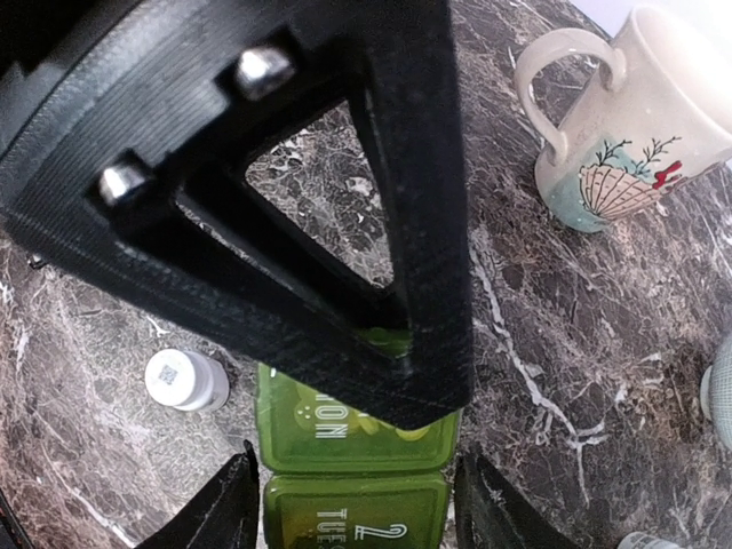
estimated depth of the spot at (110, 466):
7.1 inches
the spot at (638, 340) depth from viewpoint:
8.9 inches
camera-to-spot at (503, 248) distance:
9.3 inches
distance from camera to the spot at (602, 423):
8.2 inches
